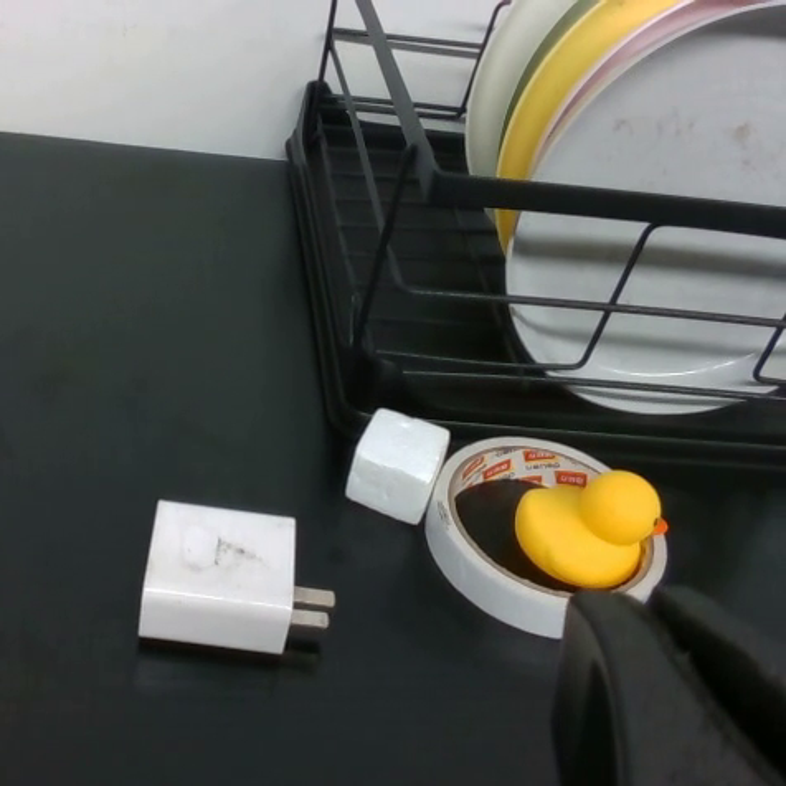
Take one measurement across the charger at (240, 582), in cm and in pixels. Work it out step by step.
Real size ≈ 5.0 cm
Edges: (232, 647), (249, 513)
Size in the image = √((249 − 232)² + (647 − 513)²) = 135 px
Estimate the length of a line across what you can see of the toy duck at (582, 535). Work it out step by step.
Real size ≈ 5.4 cm
Edges: (524, 549), (661, 517)
Size in the image = √((661 − 524)² + (549 − 517)²) = 141 px
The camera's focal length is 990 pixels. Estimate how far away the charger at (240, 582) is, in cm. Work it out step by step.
Depth = focal length × real size / size in the image = 990 × 5.0 / 135 = 36.7 cm
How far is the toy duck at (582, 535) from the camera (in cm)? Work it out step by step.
Depth = focal length × real size / size in the image = 990 × 5.4 / 141 = 37.9 cm
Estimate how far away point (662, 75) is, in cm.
43.2
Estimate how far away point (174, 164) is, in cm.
67.3
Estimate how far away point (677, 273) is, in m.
0.484
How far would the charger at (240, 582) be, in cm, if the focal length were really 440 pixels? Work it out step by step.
Depth = focal length × real size / size in the image = 440 × 5.0 / 135 = 16.3 cm
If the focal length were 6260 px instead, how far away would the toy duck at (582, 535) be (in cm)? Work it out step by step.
Depth = focal length × real size / size in the image = 6260 × 5.4 / 141 = 239.7 cm
